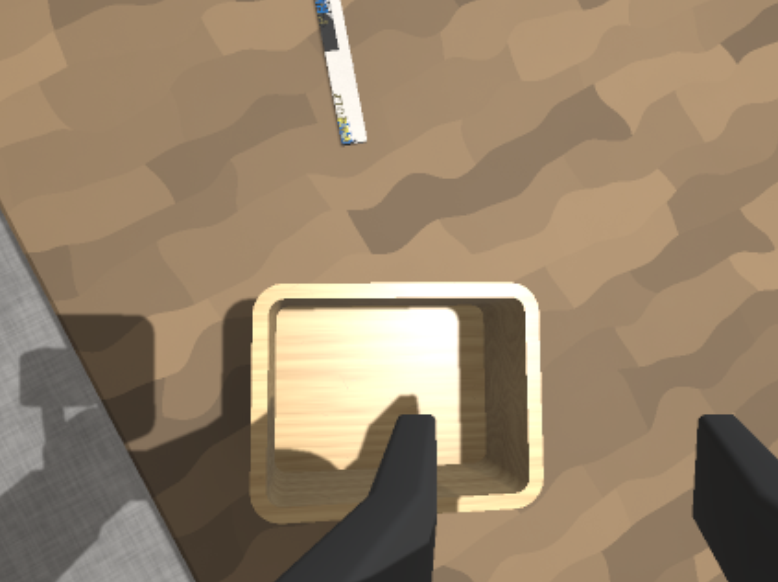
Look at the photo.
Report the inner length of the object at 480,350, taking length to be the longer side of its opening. 9 centimeters
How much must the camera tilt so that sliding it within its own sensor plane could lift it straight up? 83°
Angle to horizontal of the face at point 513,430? 90°
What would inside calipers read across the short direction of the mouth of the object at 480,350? 7 centimeters
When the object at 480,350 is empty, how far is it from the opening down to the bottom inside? 6 centimeters
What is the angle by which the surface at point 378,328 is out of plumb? 90°
